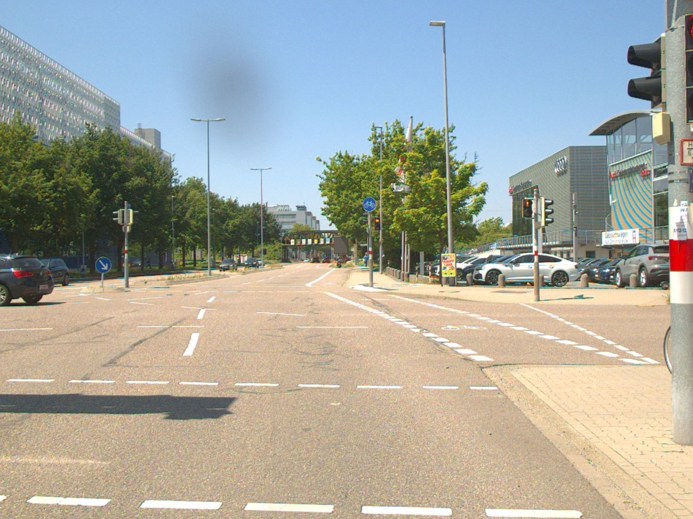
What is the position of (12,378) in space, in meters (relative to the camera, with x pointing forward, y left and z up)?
(8.96, 3.89, -1.33)

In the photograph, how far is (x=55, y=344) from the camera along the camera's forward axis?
12.1 metres

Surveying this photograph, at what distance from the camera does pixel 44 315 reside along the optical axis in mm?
18008

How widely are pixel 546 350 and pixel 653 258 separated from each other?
58.5ft

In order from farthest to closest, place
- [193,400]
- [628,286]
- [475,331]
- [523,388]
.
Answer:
1. [628,286]
2. [475,331]
3. [523,388]
4. [193,400]

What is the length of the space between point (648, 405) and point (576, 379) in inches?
58.8

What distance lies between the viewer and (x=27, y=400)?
24.9 ft

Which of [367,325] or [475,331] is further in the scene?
[367,325]

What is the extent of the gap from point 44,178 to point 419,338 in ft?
199

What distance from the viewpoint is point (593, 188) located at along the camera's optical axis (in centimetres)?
7483

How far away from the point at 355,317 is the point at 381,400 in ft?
30.4

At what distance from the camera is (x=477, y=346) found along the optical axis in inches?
465

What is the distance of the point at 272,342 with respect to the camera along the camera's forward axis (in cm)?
1251

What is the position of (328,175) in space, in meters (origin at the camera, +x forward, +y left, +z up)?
(66.50, 1.60, 7.05)

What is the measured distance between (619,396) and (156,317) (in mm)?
11689

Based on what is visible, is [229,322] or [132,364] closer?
[132,364]

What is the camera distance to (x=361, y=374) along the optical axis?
917 centimetres

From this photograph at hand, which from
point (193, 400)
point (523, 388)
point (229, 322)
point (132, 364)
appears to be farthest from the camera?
point (229, 322)

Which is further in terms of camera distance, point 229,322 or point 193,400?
point 229,322

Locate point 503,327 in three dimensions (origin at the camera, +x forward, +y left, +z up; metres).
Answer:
(14.46, -3.02, -1.26)

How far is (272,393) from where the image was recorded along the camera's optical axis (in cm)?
793

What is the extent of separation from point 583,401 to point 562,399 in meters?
0.21

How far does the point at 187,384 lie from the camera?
28.2ft
